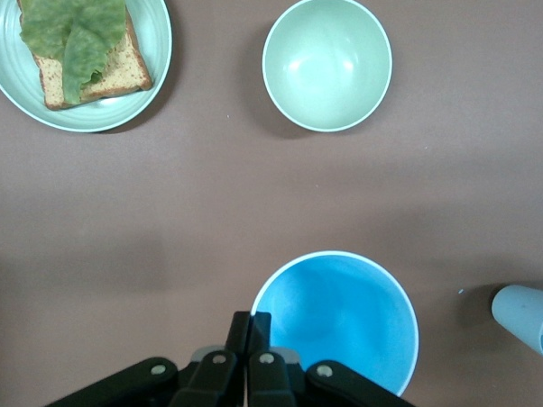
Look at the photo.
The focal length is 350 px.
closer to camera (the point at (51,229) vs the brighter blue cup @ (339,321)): brighter blue cup @ (339,321)
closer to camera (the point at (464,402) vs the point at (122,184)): point at (122,184)
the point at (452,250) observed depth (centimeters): 45.5
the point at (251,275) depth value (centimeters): 44.4
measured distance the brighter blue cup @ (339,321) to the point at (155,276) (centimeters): 29.7
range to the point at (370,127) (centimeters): 42.7
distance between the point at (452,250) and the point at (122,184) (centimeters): 42.7
